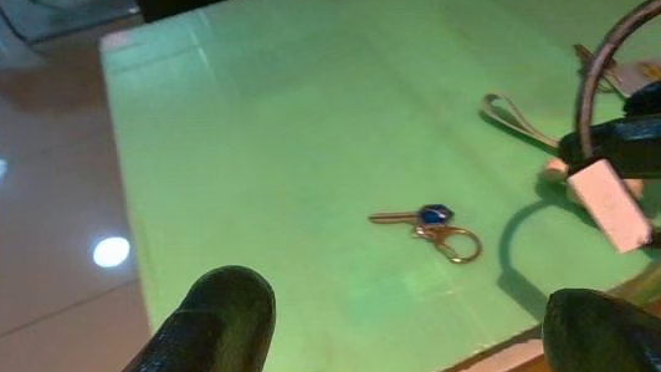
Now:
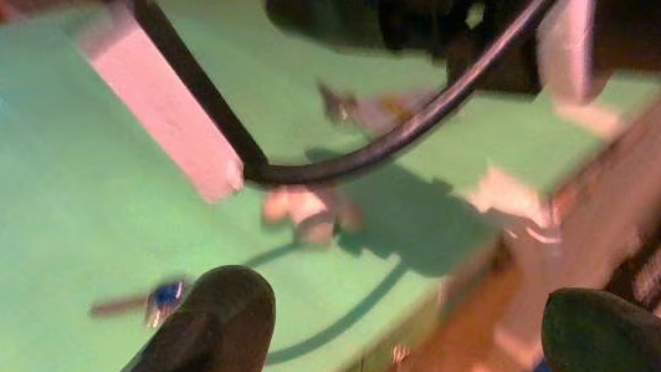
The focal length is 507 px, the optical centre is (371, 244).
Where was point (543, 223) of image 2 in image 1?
out of view
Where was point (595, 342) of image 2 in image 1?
on the gripper
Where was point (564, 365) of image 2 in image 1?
on the gripper
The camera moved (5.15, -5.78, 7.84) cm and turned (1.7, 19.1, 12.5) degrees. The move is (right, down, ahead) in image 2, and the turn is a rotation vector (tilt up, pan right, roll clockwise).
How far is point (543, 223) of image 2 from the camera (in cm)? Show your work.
Same point in image 1: out of view, so can't triangulate
Depth ~ 27.6 cm
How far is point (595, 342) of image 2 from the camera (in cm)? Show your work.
Same point in image 1: it moves with the camera, so can't triangulate
Depth ~ 8.5 cm
